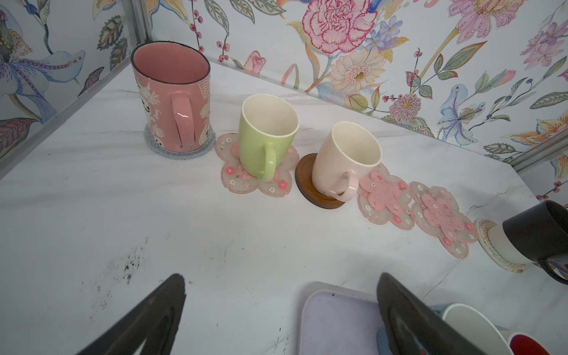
The approach-axis offset between the TCP and the grey round coaster near [178, 155] is 23.0 centimeters.
The left-right offset of the grey round coaster near [178, 155] with respect to the end effector is 15.6 centimeters to the left.
The left/right gap between the gripper fingers and the pink flower coaster near [234, 181] measures 7.2 centimeters to the left.
The approach-axis offset between the TCP and the pink flower coaster near [234, 181] is 22.0 centimeters.
